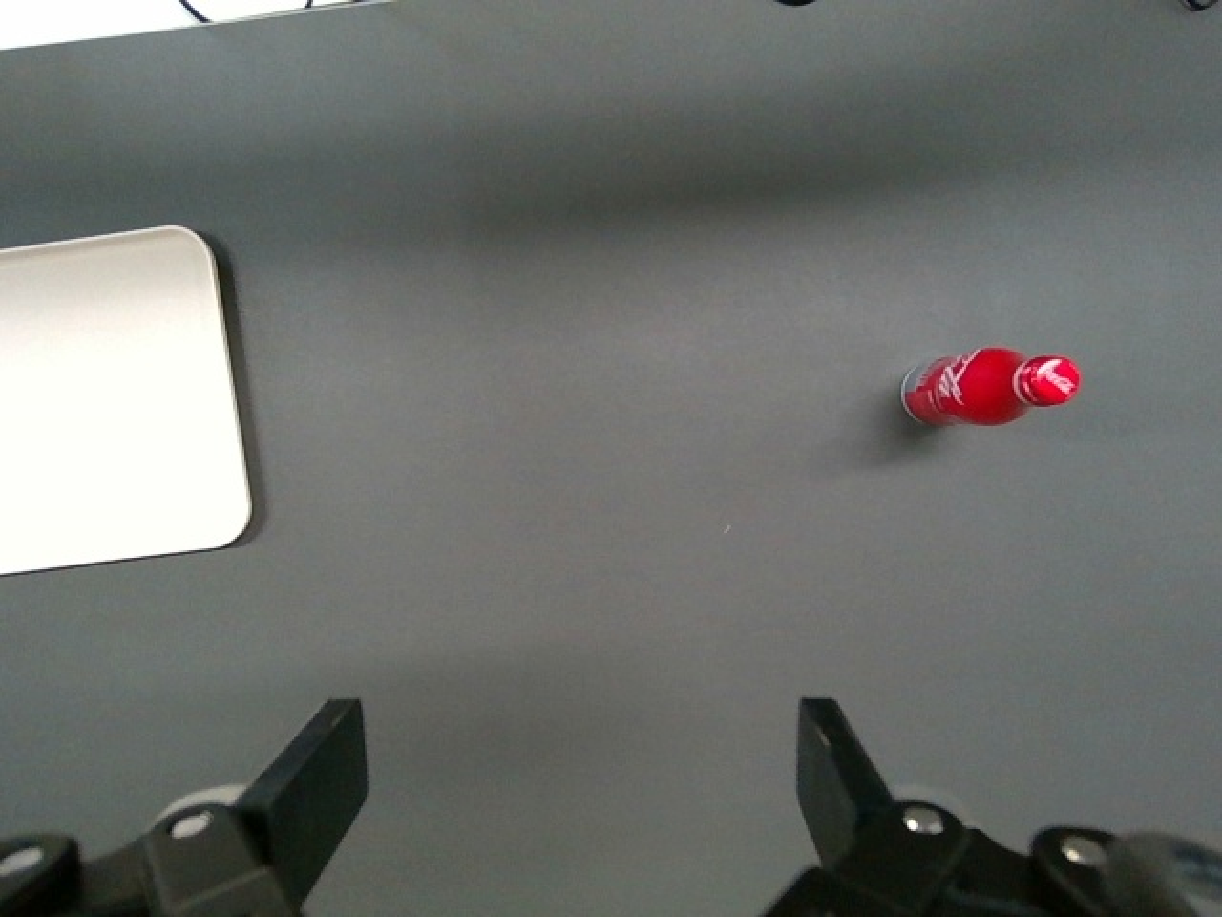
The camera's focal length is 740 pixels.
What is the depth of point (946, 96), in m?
0.580
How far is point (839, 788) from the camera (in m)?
0.105
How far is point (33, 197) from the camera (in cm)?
60.5
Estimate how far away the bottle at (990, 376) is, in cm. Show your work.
Actual size ≈ 4.8 cm
Endpoints: (990, 348), (990, 425)
Size in pixels = 425 − 348 = 77 px
Depth = focal length × actual size / size in pixels = 740 × 4.8 / 77 = 46.1 cm
